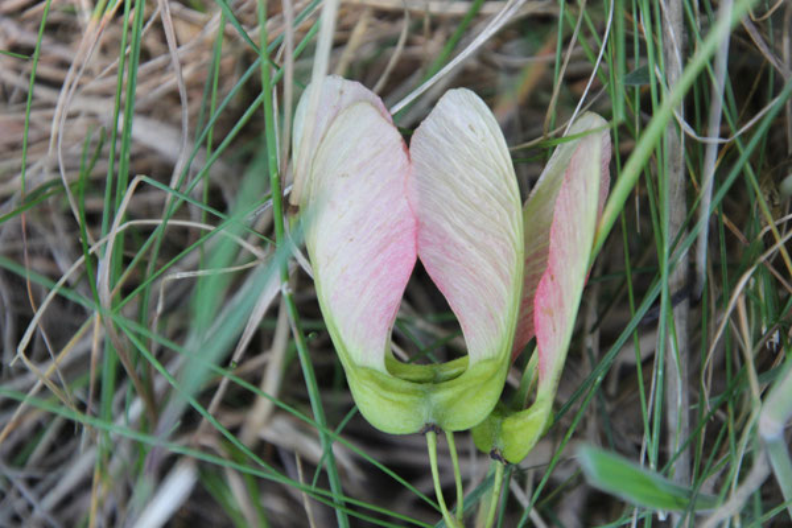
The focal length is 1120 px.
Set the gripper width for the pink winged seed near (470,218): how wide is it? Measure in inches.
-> 0.4 inches
